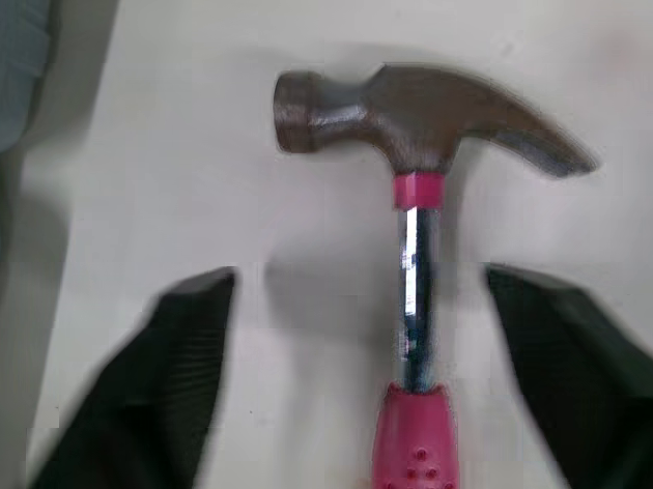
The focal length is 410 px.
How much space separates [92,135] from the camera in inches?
4.39

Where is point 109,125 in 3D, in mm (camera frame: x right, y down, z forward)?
(-60, -33, 111)

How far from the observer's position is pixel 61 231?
0.11 metres

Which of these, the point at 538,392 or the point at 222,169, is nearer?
the point at 538,392

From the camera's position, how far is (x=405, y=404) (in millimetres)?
95

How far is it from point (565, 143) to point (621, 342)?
0.05m

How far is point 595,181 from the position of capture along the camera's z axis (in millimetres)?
99

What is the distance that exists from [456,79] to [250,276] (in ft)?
0.23

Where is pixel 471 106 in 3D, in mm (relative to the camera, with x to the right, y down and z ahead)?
(32, -30, 89)

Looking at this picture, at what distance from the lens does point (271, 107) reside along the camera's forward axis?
0.347 feet

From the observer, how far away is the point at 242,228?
0.11 meters

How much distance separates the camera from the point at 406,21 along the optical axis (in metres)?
0.10

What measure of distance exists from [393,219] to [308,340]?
1.55 inches

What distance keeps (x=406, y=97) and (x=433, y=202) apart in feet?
0.08

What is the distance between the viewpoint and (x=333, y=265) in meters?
0.11
